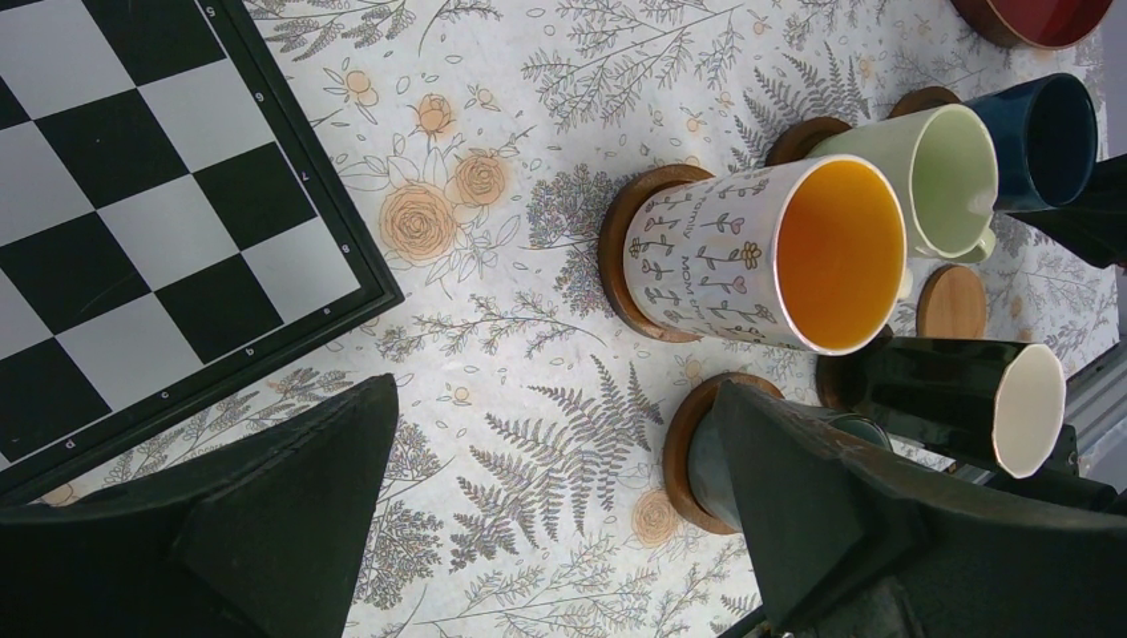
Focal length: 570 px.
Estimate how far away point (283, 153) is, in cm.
24.3
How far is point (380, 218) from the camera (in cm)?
28.3
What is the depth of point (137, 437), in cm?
22.9
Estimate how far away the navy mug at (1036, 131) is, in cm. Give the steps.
True span ~ 8.8 cm
Endpoints: (1023, 84), (1058, 206)
Apparent span = sqrt((1058 - 1023)**2 + (206 - 84)**2) = 127 px
Depth = focal length * true span / apparent span = 570 * 8.8 / 127 = 39.5 cm
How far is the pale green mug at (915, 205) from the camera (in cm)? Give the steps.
True span ~ 8.2 cm
Endpoints: (894, 119), (928, 257)
Apparent span = sqrt((928 - 894)**2 + (257 - 119)**2) = 142 px
Depth = focal length * true span / apparent span = 570 * 8.2 / 142 = 32.9 cm
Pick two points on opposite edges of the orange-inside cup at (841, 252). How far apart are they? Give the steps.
True span ~ 8.6 cm
Endpoints: (841, 158), (841, 354)
Apparent span = 354 - 158 = 196 px
